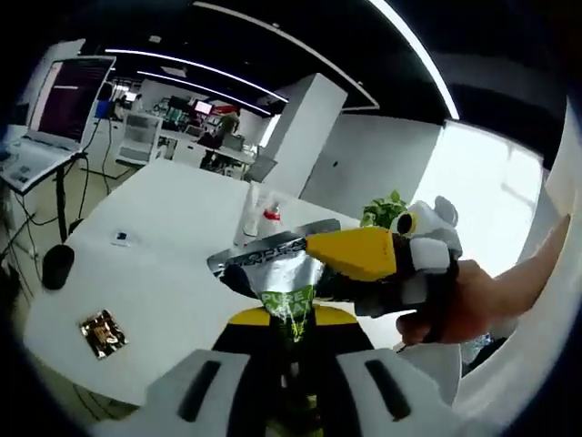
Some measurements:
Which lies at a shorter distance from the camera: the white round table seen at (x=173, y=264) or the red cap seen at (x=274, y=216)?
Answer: white round table
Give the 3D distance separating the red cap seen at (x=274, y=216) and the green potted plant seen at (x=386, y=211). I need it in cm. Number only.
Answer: 84.1
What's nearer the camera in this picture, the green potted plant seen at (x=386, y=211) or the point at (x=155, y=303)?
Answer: point at (x=155, y=303)
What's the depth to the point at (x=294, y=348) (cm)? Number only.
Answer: 8.1
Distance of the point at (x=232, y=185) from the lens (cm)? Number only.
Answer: 101.5
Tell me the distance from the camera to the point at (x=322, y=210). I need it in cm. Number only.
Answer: 140.3
